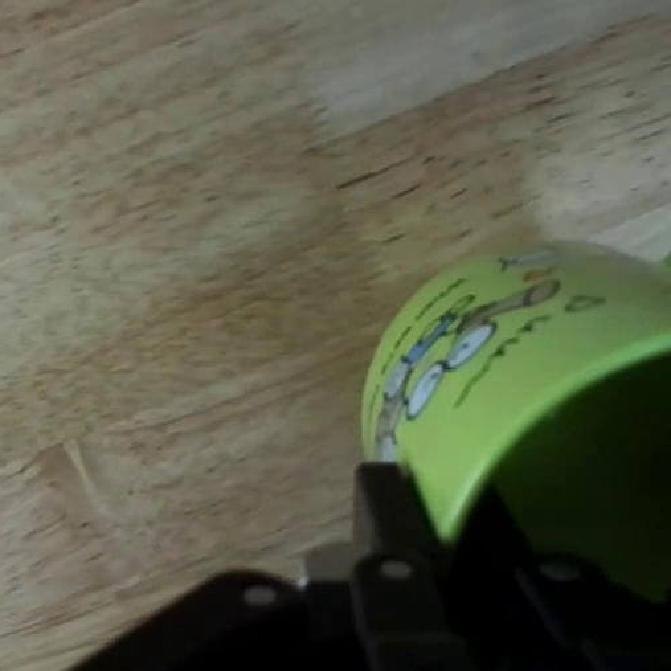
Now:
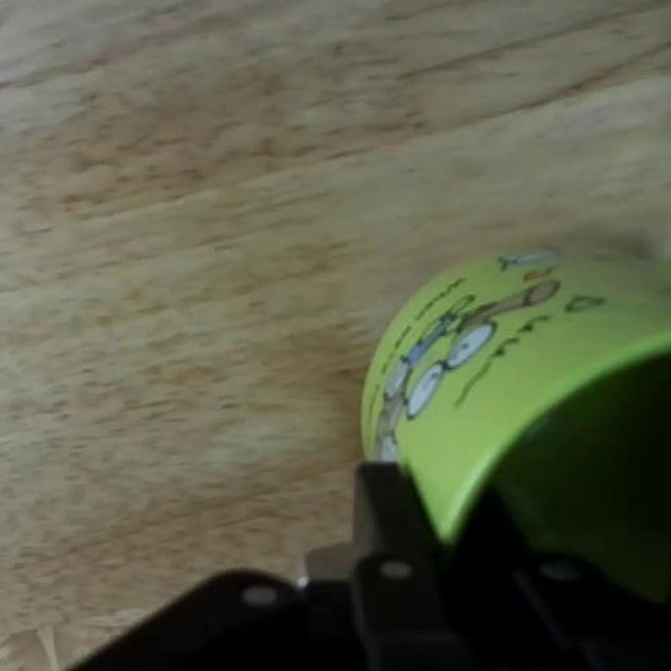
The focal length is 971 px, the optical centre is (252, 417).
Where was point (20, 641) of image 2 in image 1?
[48, 457]
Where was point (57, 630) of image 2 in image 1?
[81, 441]
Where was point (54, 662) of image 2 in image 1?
[84, 474]
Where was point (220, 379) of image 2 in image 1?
[200, 173]
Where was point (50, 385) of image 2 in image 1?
[44, 202]
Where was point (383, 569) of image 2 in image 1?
on the gripper
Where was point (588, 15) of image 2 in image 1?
out of view
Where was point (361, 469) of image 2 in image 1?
on the gripper
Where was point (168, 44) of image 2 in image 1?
out of view
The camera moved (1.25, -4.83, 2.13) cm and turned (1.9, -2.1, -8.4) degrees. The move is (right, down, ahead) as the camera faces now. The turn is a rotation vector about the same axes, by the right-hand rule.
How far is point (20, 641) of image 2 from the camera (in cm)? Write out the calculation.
Match in image 1: (48, 457)
Lens distortion: small
Corrected for the turn = (48, 457) rotated by (-1.9, 2.1, 8.4) degrees = (79, 461)
Parallax in y = 461 − 641 = -180 px
Pixels from centre = 461 − 417 = 44 px
Depth = (focal length × move down − pixels from centre × move ahead) / parallax = (971 × (-4.83) − 44 × 2.13) / (-180) = (-4689.93 − 93.72) / (-180) = -4783.65 / (-180) = 26.6 cm
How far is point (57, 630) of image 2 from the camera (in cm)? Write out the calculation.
Match in image 1: (81, 441)
Lens distortion: small
Corrected for the turn = (81, 441) rotated by (-1.9, 2.1, 8.4) degrees = (113, 450)
Parallax in y = 450 − 630 = -180 px
Pixels from centre = 450 − 417 = 33 px
Depth = (focal length × move down − pixels from centre × move ahead) / parallax = (971 × (-4.83) − 33 × 2.13) / (-180) = (-4689.93 − 70.29) / (-180) = -4760.22 / (-180) = 26.4 cm
